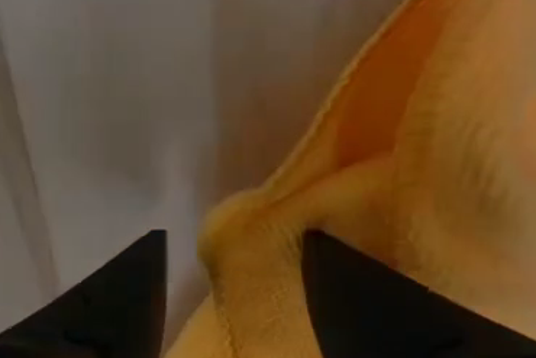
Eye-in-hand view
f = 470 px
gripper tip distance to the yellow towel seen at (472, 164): 54 mm
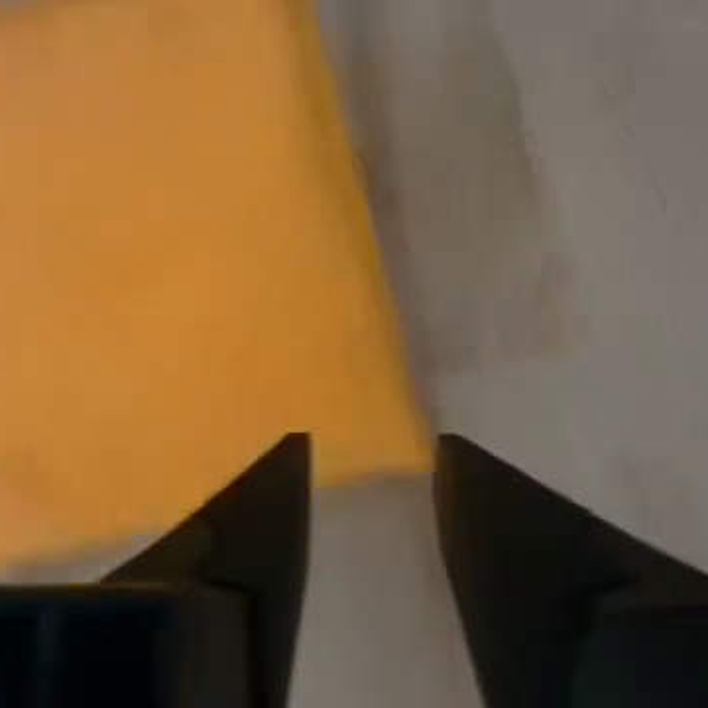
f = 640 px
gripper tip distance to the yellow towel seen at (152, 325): 119 mm
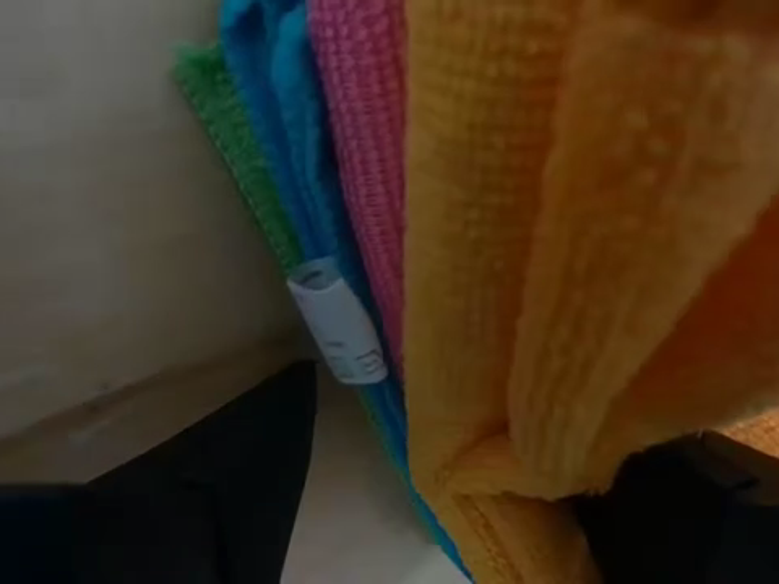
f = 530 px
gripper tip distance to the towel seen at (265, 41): 71 mm
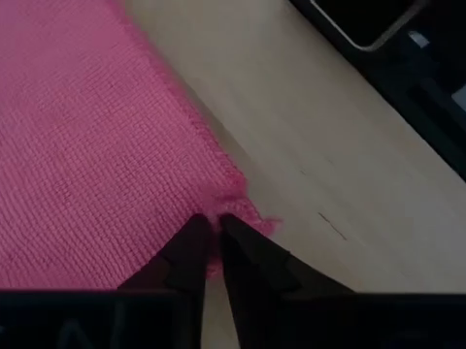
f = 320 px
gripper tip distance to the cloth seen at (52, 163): 64 mm
